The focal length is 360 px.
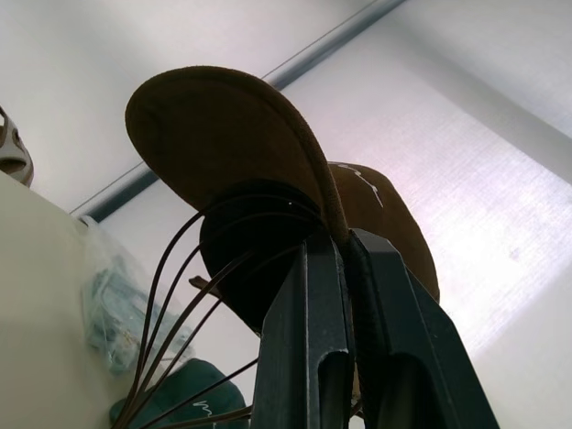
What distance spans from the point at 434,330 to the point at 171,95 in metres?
0.104

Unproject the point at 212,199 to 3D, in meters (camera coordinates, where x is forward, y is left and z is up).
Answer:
(0.151, 0.031, 0.006)

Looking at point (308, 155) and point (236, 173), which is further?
point (236, 173)

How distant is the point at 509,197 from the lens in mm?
760

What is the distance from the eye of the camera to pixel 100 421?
380 mm

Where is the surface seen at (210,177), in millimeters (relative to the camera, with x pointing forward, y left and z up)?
(146, 31, 15)

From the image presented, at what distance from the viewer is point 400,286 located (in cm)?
7.0

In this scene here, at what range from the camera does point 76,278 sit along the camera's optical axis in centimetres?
52.7

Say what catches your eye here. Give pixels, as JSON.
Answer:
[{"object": "cap", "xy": [229, 125]}]

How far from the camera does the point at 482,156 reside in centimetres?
80.3

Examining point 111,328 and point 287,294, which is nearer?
point 287,294

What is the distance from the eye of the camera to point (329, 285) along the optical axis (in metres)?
0.070

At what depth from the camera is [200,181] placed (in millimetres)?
150

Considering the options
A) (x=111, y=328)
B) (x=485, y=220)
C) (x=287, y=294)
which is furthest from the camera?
(x=485, y=220)

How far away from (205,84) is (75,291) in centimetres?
50.8

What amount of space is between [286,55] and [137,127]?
0.891 meters

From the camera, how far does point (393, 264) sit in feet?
0.244

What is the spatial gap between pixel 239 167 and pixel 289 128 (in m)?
0.040
